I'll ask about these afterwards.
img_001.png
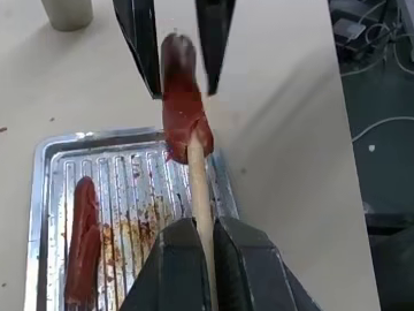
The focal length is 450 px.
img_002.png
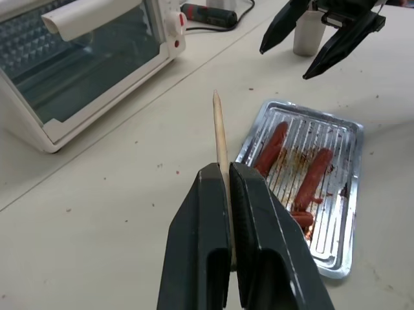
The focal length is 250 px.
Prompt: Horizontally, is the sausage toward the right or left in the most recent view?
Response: right

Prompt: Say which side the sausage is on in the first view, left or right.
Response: left

